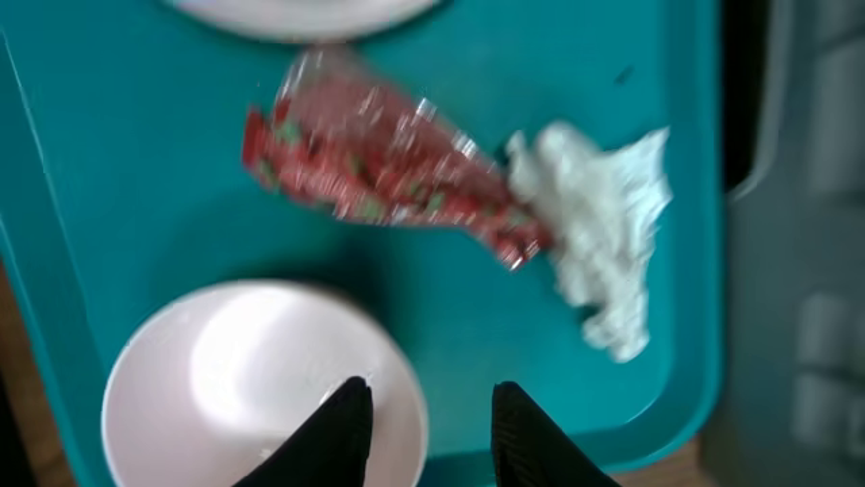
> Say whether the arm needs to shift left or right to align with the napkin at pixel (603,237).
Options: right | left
right
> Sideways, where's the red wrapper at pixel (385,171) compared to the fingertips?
left by 1.8 cm
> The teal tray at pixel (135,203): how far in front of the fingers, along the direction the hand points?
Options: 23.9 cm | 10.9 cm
10.9 cm
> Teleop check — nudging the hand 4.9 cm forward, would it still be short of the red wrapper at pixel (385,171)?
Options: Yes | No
Yes
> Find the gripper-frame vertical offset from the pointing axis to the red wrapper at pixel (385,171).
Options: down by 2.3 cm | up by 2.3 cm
up by 2.3 cm
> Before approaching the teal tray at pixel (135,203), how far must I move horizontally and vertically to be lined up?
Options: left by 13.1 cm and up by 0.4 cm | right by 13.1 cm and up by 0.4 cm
left by 13.1 cm and up by 0.4 cm
